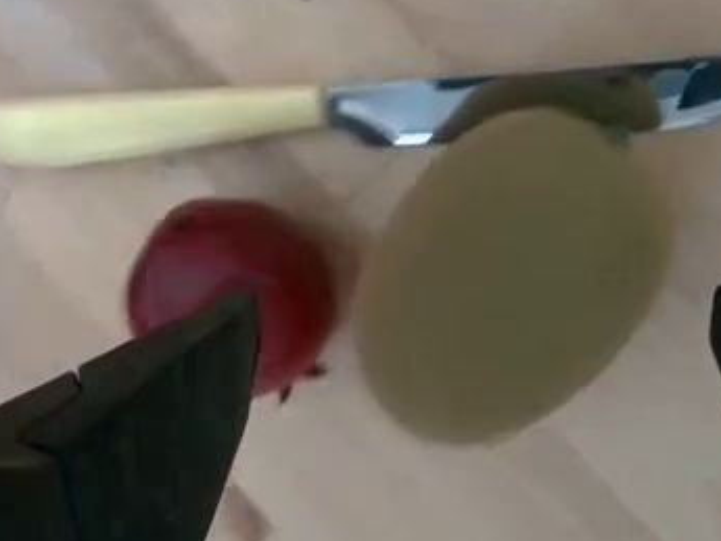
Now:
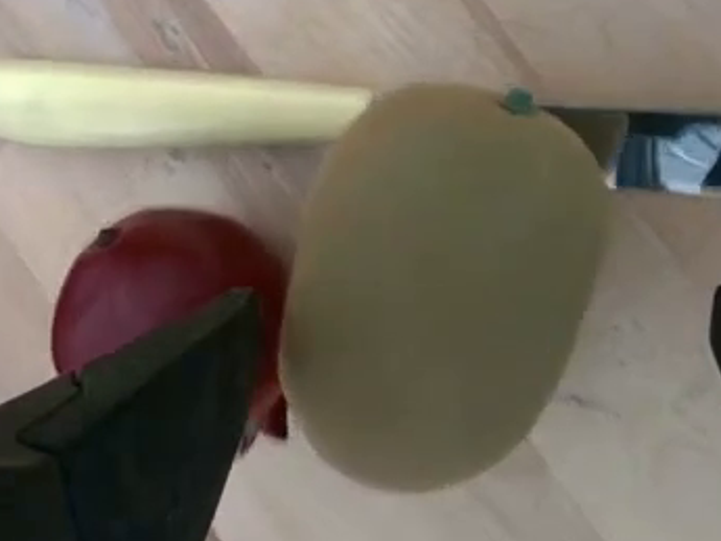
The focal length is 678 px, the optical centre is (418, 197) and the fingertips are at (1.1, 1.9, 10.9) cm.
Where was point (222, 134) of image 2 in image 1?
[208, 138]
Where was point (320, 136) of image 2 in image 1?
[288, 128]
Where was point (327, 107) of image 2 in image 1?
[287, 103]
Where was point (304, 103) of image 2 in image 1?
[268, 102]
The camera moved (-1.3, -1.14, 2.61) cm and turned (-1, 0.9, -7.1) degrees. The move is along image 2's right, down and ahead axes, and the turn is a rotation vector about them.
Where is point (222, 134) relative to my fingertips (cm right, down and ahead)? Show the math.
In image 1: (208, 138)
Lens distortion: small
Corrected for the turn = (208, 138) rotated by (1, -0.9, 7.1) degrees = (206, 99)
Parallax in y = 99 - 134 = -35 px
Pixels from centre = 99 - 197 = -98 px
Depth = (focal length * move down - pixels from centre * move ahead) / parallax = (678 * (-1.14) - (-98) * 2.61) / (-35) = (-772.92 - (-255.78)) / (-35) = -517.14 / (-35) = 14.8 cm
Right of the camera = (x - centre x) * depth / focal length = (222 - 418) * 14.8 / 678 = -4.3 cm
Down from the camera = (y - centre y) * depth / focal length = (134 - 197) * 14.8 / 678 = -1.4 cm
From the fingertips = (right, down, depth) - fingertips = (-4.3, -1.4, 14.8) - (1.1, 1.9, 10.9) = (-5.4, -3.3, 3.9) cm
Between the fingers? no
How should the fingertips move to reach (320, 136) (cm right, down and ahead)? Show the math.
In image 1: (288, 128)
Lens distortion: small
Corrected for the turn = (288, 128) rotated by (1, -0.9, 7.1) degrees = (287, 100)
Parallax in y = 100 - 136 = -36 px
Pixels from centre = 100 - 197 = -97 px
Depth = (focal length * move down - pixels from centre * move ahead) / parallax = (678 * (-1.14) - (-97) * 2.61) / (-36) = (-772.92 - (-253.17)) / (-36) = -519.75 / (-36) = 14.4 cm
Right of the camera = (x - centre x) * depth / focal length = (320 - 418) * 14.4 / 678 = -2.1 cm
Down from the camera = (y - centre y) * depth / focal length = (136 - 197) * 14.4 / 678 = -1.3 cm
From the fingertips = (right, down, depth) - fingertips = (-2.1, -1.3, 14.4) - (1.1, 1.9, 10.9) = (-3.2, -3.2, 3.5) cm
Between the fingers? no
